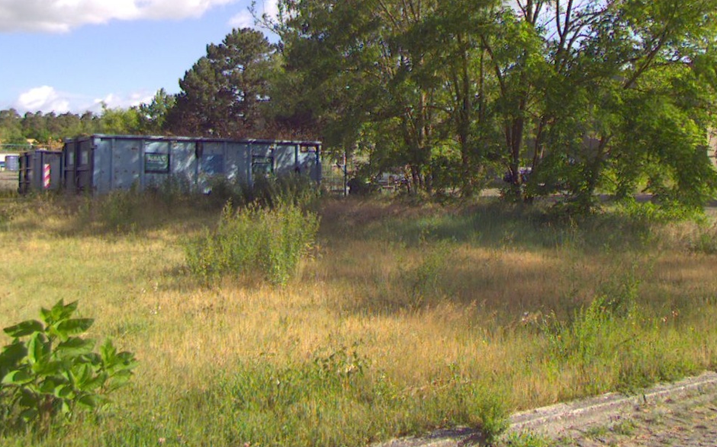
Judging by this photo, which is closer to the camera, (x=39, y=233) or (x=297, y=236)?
(x=297, y=236)

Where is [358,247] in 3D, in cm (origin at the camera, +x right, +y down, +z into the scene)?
(-1, 34, 1123)

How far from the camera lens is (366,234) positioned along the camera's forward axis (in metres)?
12.0

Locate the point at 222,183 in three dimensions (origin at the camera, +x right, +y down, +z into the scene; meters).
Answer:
(-3.26, -0.91, 17.74)

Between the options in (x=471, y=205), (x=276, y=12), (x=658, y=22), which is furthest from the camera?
(x=276, y=12)

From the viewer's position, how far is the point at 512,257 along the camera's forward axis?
10.4 meters

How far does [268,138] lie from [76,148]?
5.02m

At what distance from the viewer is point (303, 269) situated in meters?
9.06

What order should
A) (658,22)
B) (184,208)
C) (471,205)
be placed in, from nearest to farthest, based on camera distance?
(658,22) < (471,205) < (184,208)

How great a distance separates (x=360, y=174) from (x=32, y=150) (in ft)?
37.5

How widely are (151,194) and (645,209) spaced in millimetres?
10600

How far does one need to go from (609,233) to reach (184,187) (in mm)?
9551

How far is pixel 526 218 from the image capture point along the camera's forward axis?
44.3 feet

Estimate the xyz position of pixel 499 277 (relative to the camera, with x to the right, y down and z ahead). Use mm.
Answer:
(1650, 596, 9094)

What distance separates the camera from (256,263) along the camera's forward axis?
883 cm

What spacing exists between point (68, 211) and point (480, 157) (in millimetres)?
9052

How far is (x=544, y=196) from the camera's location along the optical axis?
16597 millimetres

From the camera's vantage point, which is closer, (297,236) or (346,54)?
(297,236)

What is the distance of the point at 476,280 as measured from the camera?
908 centimetres

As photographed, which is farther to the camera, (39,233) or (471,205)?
(471,205)

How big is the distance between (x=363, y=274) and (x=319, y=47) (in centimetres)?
810

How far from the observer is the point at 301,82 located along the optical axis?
15881 millimetres

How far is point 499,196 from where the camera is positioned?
16660mm
